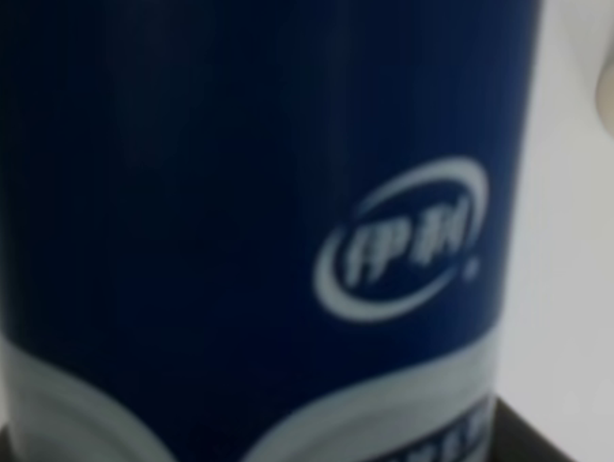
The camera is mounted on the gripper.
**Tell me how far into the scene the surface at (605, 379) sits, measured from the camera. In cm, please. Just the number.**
37

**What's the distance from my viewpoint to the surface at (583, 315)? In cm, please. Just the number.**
37

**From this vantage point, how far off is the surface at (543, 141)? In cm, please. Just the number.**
37

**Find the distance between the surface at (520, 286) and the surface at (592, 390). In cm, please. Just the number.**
6

